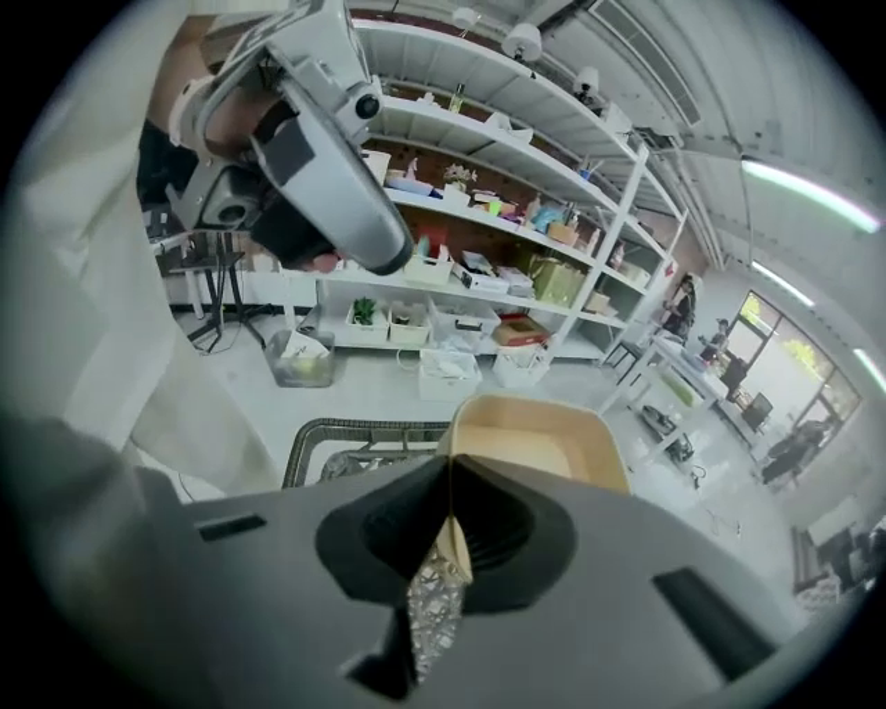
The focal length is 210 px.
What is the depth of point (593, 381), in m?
1.883
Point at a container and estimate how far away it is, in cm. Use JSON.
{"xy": [435, 388], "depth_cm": 119.0}
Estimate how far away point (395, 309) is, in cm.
149.3
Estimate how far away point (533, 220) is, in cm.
115.9
